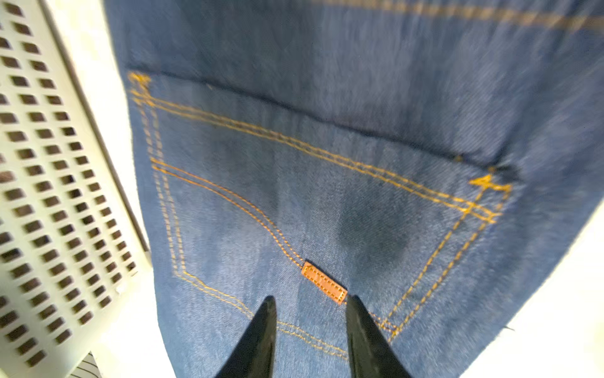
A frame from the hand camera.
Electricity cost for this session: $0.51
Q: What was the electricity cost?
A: The electricity cost was $0.51.
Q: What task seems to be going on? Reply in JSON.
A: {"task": "handling a denim item, perhaps to pick it up or fold it"}
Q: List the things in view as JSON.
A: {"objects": ["blue denim item with a stitched pocket", "white plastic basket with holes", "black gripper fingers", "white surface"]}
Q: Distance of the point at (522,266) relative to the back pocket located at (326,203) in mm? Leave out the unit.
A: 86
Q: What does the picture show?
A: A black gripper is over a blue denim item with an orange-stitched pocket, lying on a white surface beside a white basket with holes.
